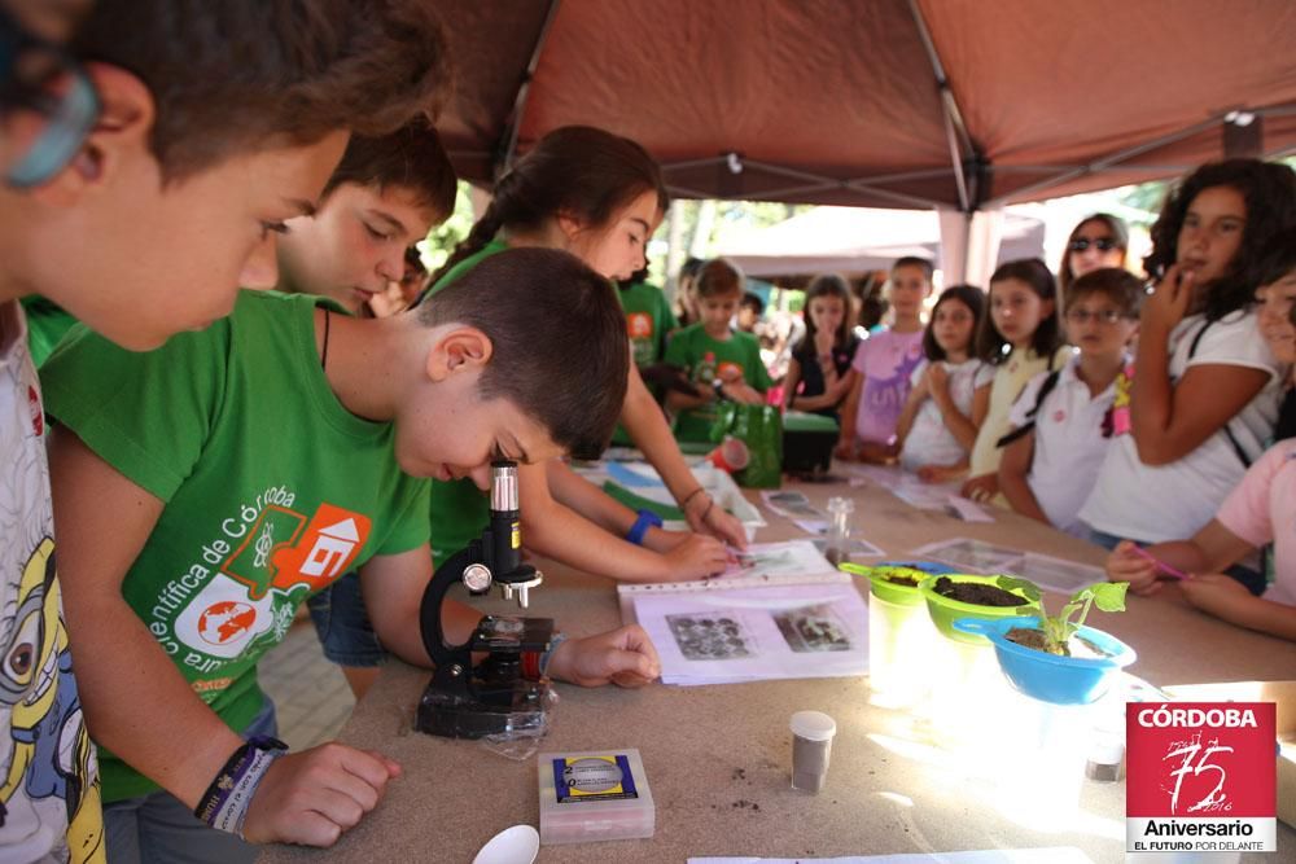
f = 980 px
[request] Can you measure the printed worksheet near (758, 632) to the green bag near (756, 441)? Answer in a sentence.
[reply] They're about 0.78m apart.
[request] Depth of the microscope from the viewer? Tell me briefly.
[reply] Around 0.83m.
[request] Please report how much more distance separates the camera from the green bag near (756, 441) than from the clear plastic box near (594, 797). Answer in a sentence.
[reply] It's 1.08m deeper.
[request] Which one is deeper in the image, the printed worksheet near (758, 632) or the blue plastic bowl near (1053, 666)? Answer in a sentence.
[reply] I'd go with the printed worksheet.
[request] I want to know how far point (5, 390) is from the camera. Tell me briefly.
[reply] Estimated at 0.57m.
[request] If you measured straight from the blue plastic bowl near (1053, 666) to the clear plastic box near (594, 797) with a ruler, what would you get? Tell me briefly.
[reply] Approximately 0.33m.
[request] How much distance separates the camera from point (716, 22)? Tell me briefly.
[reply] Around 2.38m.
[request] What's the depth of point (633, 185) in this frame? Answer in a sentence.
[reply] I'd estimate 1.26m.
